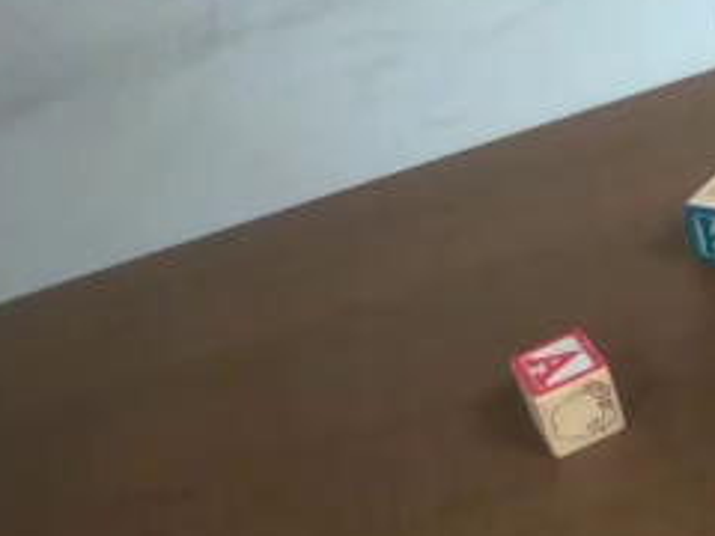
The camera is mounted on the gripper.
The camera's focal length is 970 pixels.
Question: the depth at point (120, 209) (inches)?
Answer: The depth is 26.2in.

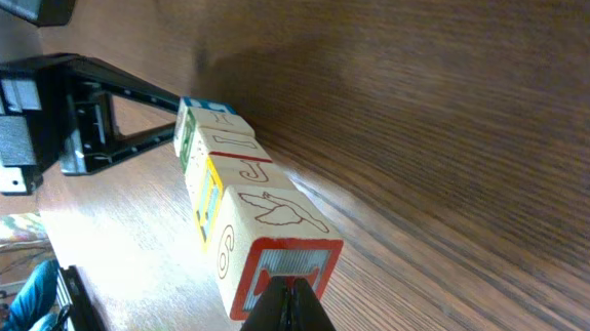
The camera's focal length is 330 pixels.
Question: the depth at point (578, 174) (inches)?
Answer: The depth is 3.9in.

